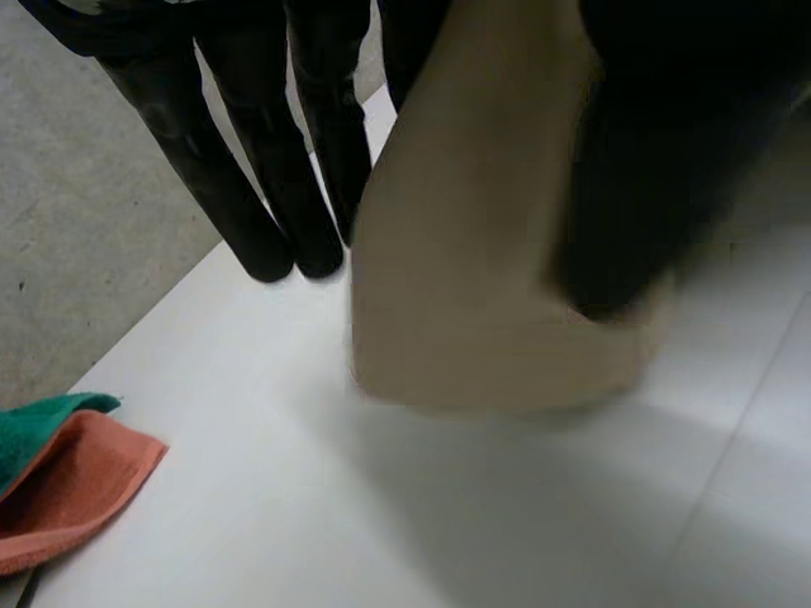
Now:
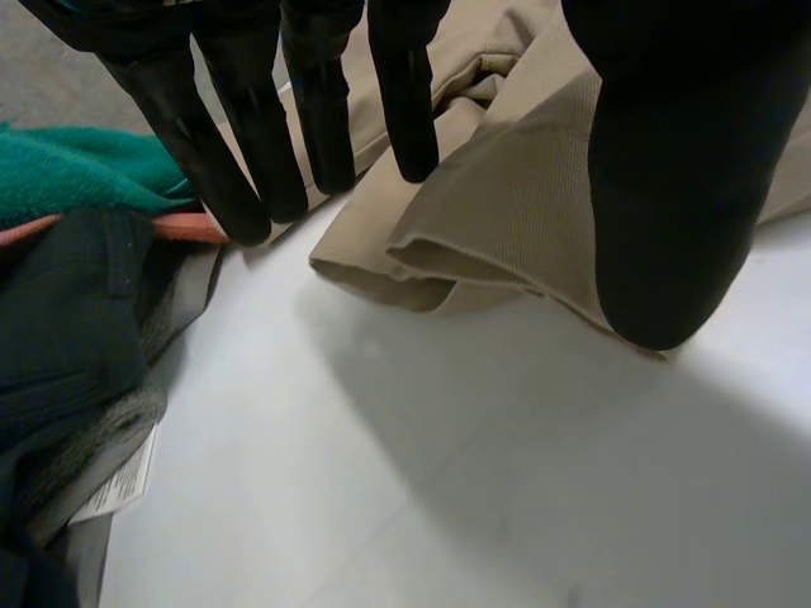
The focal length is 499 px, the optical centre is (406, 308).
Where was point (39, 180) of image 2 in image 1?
out of view
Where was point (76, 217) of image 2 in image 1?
out of view
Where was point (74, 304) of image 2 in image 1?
out of view
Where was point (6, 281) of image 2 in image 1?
out of view
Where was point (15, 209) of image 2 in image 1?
out of view
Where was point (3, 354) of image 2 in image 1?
out of view
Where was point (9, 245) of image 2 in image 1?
out of view
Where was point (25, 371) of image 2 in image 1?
out of view
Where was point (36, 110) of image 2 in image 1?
out of view
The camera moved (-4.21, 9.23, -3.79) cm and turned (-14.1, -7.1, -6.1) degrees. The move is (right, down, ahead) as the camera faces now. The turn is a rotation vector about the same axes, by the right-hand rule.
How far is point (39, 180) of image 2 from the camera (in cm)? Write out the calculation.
In image 1: out of view, so can't triangulate
Depth ≈ 26.2 cm
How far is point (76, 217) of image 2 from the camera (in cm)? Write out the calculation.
In image 1: out of view, so can't triangulate
Depth ≈ 26.5 cm
